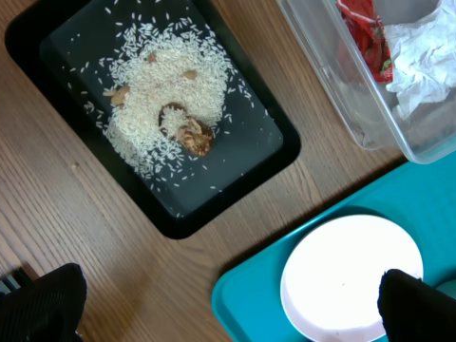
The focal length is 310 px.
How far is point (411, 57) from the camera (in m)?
0.330
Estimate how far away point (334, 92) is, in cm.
35.5
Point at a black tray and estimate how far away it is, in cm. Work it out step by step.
Pixel: (63, 27)
Endpoints: (84, 142), (230, 32)
Size in pixels = sqrt((230 - 84)**2 + (142 - 32)**2) = 183 px
Physical size ~ 20.0 cm
Depth = focal length * physical size / size in pixels = 310 * 20.0 / 183 = 33.9 cm
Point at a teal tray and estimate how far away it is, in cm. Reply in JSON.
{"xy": [453, 200], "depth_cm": 40.1}
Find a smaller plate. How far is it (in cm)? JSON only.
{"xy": [360, 246], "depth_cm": 40.0}
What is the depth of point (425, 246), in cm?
41.2
